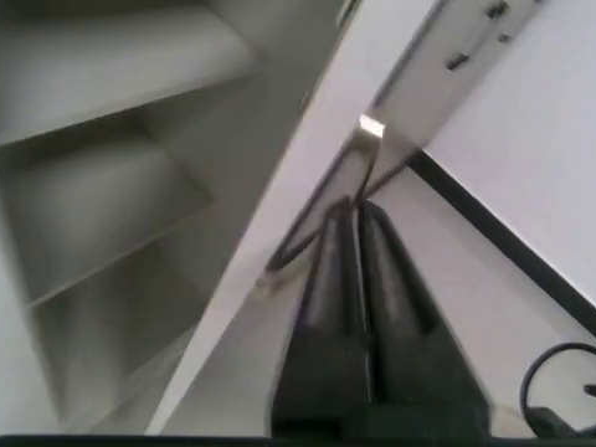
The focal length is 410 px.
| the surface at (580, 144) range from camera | 819mm |
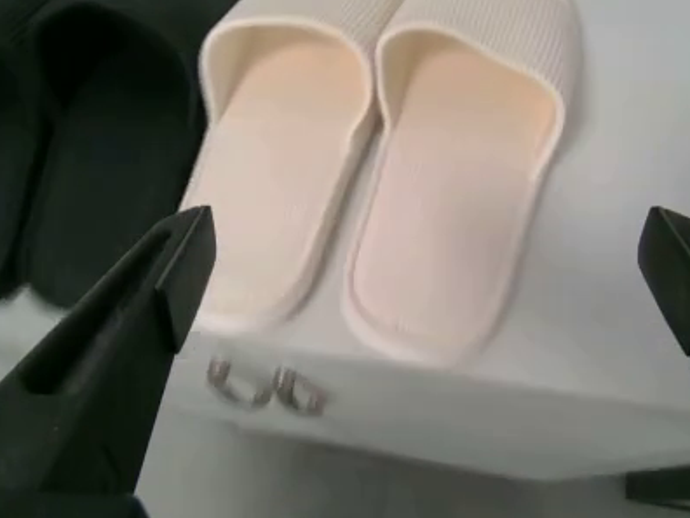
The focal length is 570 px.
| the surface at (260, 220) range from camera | 304mm |
